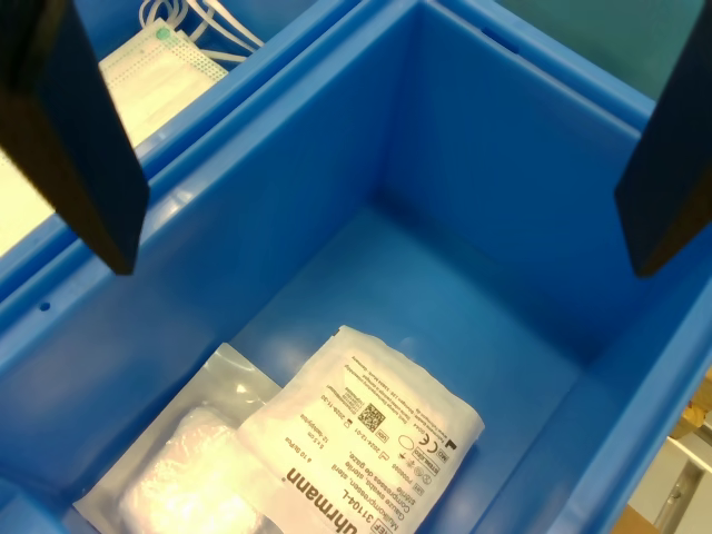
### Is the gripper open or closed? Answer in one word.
Open

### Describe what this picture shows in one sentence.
A gripper is held above a blue plastic bin containing white medical packets, with another blue bin holding face masks beside it.

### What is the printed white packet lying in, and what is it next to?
It is lying in a blue bin, next to another packet with a clear wrapper.

### Could you estimate how far the spot at <367, 428> is from the camera? (Unit: centimeters) A rough figure will do. Format: JSON
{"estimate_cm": 27}

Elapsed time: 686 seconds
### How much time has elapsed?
686 seconds

